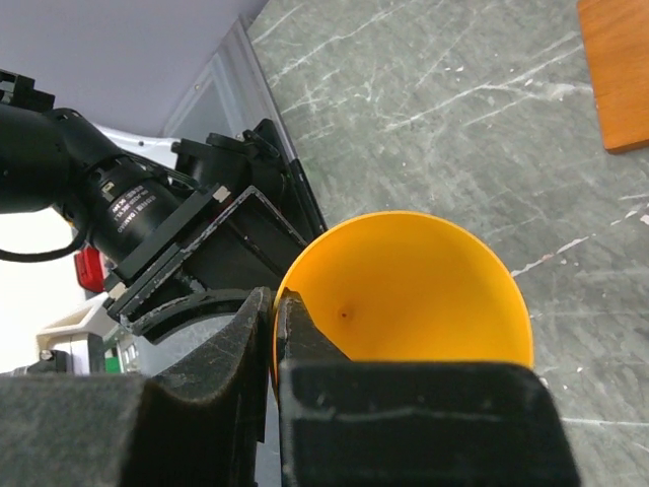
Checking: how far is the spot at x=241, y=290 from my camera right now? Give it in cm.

23.6

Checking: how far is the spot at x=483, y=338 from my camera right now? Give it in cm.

15.6

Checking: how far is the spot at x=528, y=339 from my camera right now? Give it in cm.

13.7

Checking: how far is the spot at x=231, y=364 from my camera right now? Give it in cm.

8.0

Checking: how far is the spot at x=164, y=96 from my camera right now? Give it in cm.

73.5

